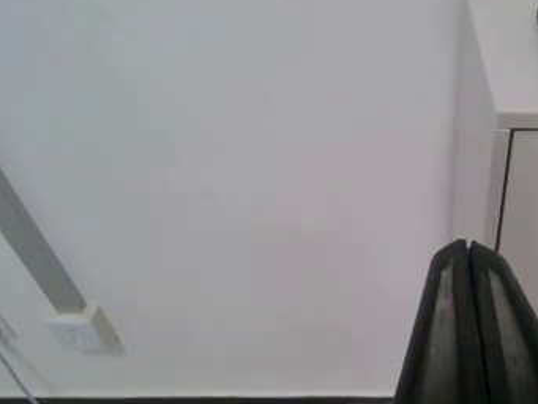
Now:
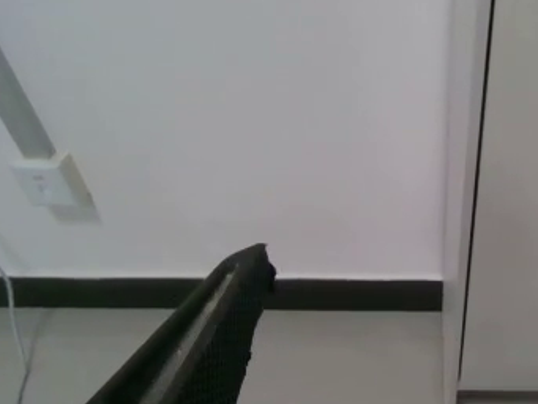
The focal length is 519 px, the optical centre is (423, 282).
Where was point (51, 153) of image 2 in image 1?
[82, 307]
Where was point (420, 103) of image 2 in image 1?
[422, 273]
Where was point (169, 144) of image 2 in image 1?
[191, 301]
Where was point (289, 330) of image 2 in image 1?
out of view
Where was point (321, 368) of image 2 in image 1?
out of view
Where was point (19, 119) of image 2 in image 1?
[55, 286]
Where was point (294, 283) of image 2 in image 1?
[303, 401]
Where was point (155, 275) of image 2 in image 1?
[174, 394]
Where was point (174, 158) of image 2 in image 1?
[195, 311]
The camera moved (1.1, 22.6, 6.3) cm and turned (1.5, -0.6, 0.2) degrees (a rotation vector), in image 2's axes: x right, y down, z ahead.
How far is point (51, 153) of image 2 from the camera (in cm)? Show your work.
Match in image 1: (82, 307)
Lens distortion: small
With the camera's turn undone = (82, 307) rotated by (-1.5, 0.6, -0.2) degrees = (89, 322)
Parallax in y = 322 − 153 = 169 px
Pixels from centre = 322 − 282 = 40 px
Depth = (focal length × move down − pixels from centre × move ahead) / parallax = (519 × 22.6 − 40 × 6.3) / 169 = (11729.4 − 252) / 169 = 11477.4 / 169 = 67.9 cm
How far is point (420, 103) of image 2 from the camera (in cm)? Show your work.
Match in image 1: (422, 273)
Lens distortion: small
With the camera's turn undone = (422, 273) rotated by (-1.5, 0.6, -0.2) degrees = (427, 287)
Parallax in y = 287 − 103 = 184 px
Pixels from centre = 287 − 282 = 5 px
Depth = (focal length × move down − pixels from centre × move ahead) / parallax = (519 × 22.6 − 5 × 6.3) / 184 = (11729.4 − 31.5) / 184 = 11697.9 / 184 = 63.6 cm
